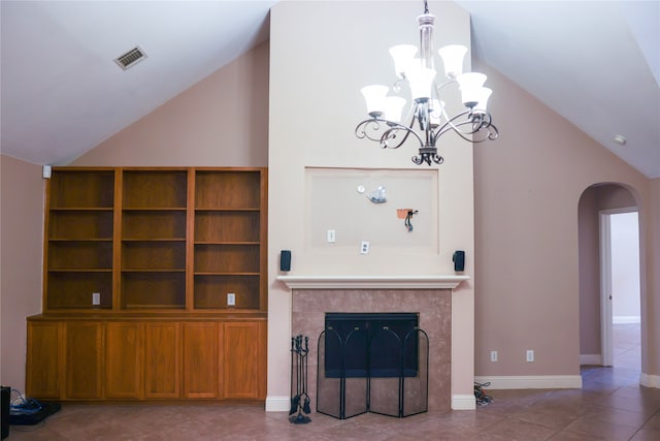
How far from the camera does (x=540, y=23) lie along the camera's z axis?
4.27m

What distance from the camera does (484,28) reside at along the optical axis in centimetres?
487

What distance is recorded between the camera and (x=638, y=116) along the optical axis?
14.9 feet

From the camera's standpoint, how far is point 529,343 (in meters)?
5.37

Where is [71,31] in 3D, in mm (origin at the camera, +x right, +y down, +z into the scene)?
(-1787, -1306, 3484)

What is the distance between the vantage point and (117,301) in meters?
5.01

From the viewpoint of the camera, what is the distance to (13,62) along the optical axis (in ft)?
11.2

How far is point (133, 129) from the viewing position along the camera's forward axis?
17.4 feet

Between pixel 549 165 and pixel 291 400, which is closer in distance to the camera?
pixel 291 400

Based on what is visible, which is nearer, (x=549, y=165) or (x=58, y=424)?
(x=58, y=424)

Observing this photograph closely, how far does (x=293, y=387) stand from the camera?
4566mm

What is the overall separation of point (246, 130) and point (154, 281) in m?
1.87

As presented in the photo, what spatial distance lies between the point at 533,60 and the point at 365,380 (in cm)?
341

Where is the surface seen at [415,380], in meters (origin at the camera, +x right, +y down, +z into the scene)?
(0.78, 1.47, 4.63)

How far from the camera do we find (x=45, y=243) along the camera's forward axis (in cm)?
502

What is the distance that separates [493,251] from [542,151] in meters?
1.22

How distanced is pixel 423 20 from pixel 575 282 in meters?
3.79

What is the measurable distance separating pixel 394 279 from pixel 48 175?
356cm

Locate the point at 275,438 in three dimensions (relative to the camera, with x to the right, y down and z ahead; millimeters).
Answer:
(-423, 1700, 3934)

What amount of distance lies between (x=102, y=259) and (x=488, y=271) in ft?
13.4
